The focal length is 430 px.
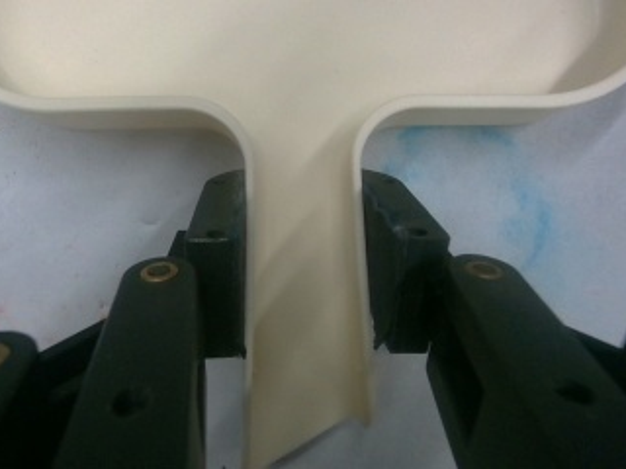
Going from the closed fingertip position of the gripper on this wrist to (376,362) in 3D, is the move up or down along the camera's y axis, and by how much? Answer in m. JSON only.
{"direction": "down", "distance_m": 0.035}

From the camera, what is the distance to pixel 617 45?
0.347ft

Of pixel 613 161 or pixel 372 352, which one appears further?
pixel 613 161

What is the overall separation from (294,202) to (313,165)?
1.0 cm

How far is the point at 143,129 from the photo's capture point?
11.2 cm

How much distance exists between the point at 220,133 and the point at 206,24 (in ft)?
0.095

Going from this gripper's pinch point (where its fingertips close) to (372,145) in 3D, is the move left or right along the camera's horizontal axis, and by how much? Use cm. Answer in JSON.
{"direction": "right", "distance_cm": 1.9}

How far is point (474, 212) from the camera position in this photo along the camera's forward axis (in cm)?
11.6

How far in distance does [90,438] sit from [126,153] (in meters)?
0.088

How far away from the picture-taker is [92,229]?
0.110 m

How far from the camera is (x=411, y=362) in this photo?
107 millimetres

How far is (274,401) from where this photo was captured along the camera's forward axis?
9.6cm

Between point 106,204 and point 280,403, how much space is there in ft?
0.225

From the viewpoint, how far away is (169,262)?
0.069 m

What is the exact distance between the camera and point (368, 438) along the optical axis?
107 millimetres

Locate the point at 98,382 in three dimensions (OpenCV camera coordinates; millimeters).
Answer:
(-25, 17, 47)

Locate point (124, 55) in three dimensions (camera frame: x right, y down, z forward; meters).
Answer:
(-0.047, -0.045, 0.102)

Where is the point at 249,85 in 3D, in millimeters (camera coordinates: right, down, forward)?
(-16, -37, 104)

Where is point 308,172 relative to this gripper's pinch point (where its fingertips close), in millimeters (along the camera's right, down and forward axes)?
(3, -10, -5)

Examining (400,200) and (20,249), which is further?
(20,249)

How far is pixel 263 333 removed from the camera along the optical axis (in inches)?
3.84

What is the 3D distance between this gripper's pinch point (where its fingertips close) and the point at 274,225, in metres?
0.009

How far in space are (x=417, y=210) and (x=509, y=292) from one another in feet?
0.075
